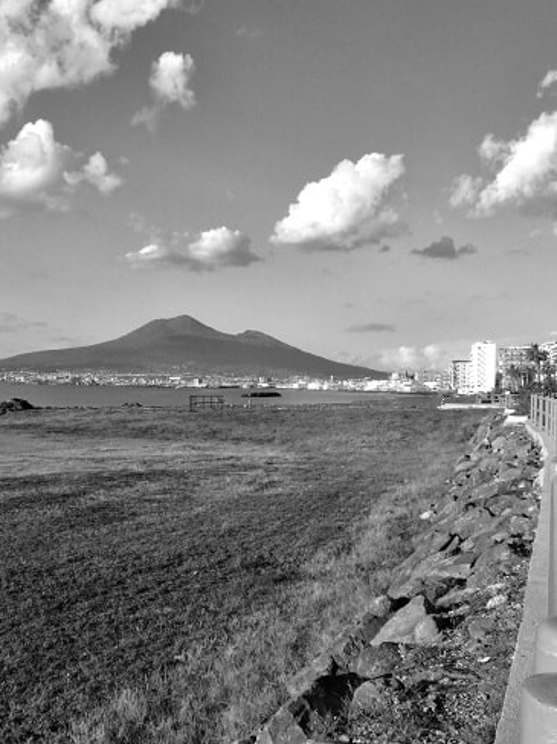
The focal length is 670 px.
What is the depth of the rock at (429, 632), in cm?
547.7
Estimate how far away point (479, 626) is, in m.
5.043
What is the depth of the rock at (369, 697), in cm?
432.4
